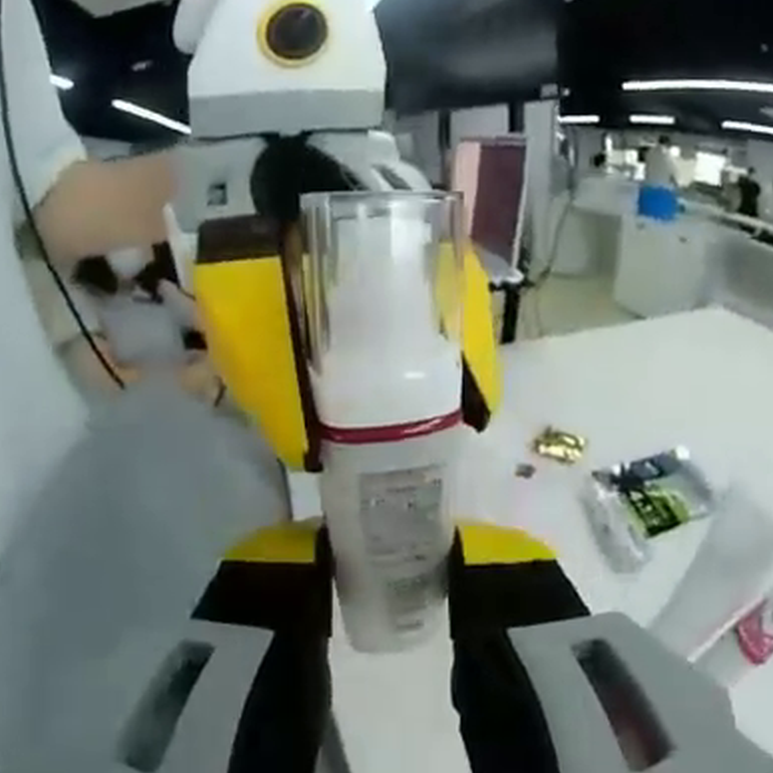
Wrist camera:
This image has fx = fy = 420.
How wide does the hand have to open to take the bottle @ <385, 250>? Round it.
1 inch.
